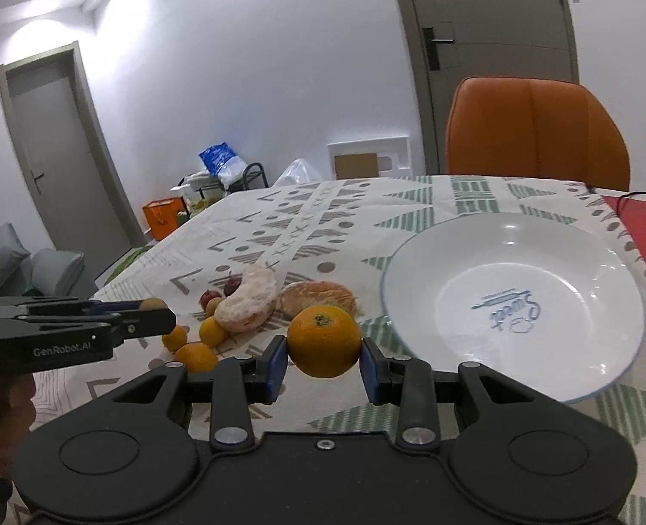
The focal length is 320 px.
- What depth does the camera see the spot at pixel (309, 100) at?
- Approximately 163.9 centimeters.
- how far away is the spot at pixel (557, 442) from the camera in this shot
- Approximately 4.4 centimeters.
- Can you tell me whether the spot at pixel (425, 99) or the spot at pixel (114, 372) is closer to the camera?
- The spot at pixel (114, 372).
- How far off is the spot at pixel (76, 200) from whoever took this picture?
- Approximately 201.4 centimeters.
